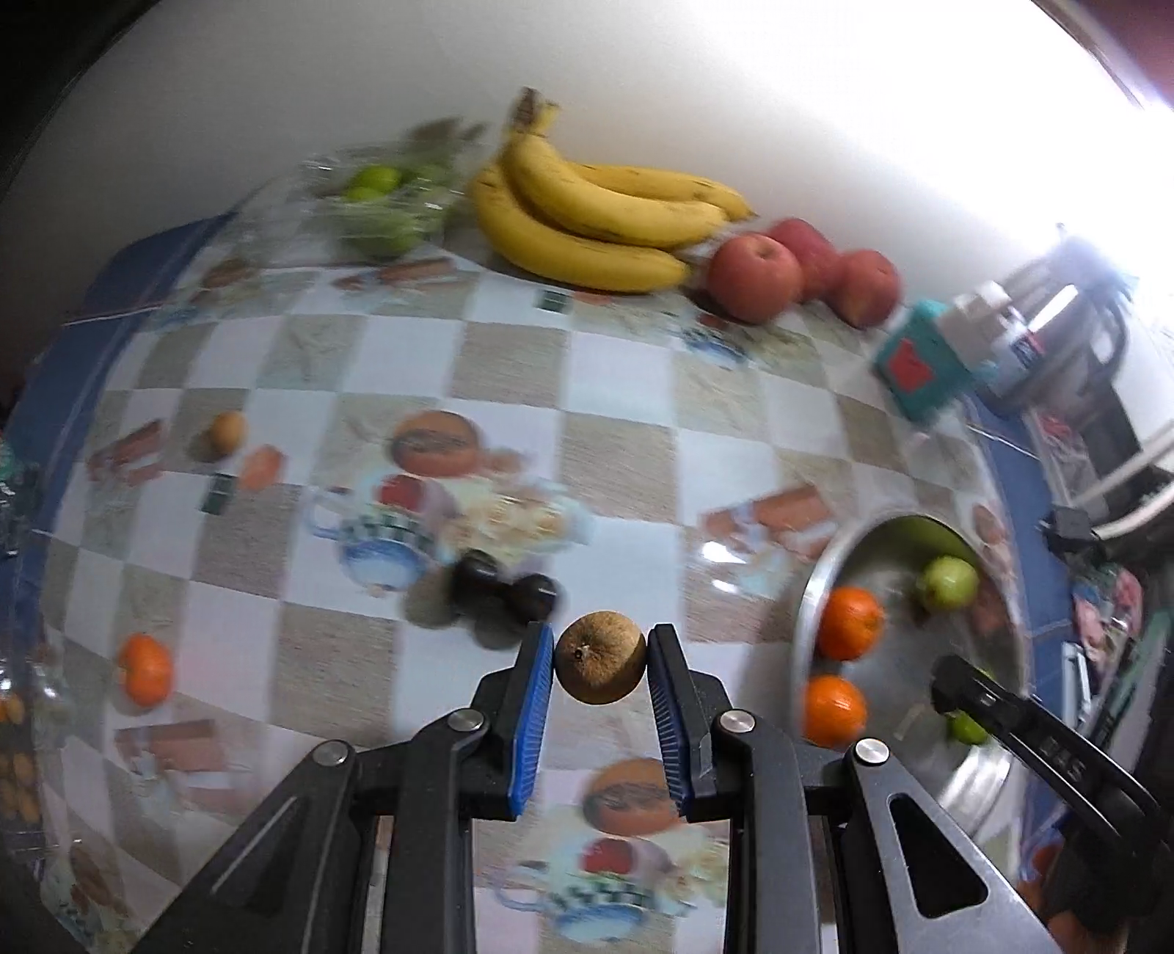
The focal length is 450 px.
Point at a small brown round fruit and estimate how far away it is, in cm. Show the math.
Location: (601, 650)
Endpoints: (600, 611), (600, 704)
Size in pixels = 704 - 611 = 93 px
Real size: about 2.6 cm
Depth = focal length * real size / size in pixels = 450 * 2.6 / 93 = 12.6 cm
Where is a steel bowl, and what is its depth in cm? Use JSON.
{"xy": [882, 555], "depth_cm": 24.7}
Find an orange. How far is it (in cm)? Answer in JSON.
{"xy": [853, 617], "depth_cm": 19.9}
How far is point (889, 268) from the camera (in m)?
0.311
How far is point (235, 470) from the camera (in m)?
0.197
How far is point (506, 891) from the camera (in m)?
0.148
